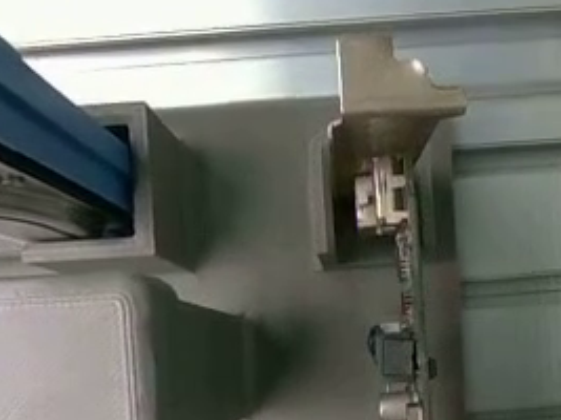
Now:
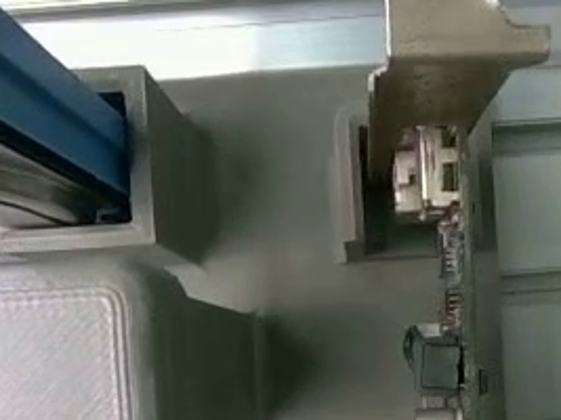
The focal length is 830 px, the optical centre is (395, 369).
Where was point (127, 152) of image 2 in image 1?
[131, 176]
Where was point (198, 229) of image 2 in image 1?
[192, 241]
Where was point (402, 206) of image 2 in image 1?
[363, 223]
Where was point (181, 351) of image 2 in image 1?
[173, 341]
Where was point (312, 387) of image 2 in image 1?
[293, 380]
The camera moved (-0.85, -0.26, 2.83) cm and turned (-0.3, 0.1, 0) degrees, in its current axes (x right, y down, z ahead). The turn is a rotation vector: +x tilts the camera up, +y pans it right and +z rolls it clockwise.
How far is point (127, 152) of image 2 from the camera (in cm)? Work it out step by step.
In image 1: (131, 176)
Lens distortion: small
Without the rotation = (131, 176) rotated by (0.3, -0.1, 0) degrees = (129, 171)
Shift in y = 171 - 152 = 19 px
Pixels from centre = 171 - 369 = -198 px
Depth = (focal length * move down - pixels from centre * move ahead) / shift = (830 * (-0.26) - (-198) * 2.83) / 19 = (-215.8 - (-560.34)) / 19 = 344.54 / 19 = 18.1 cm
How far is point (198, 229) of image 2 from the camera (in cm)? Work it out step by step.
In image 1: (192, 241)
Lens distortion: small
Without the rotation = (192, 241) rotated by (0.3, -0.1, 0) degrees = (190, 236)
Shift in x = 190 - 198 = -8 px, too small to triangulate
Depth by eye ~ 20.8 cm
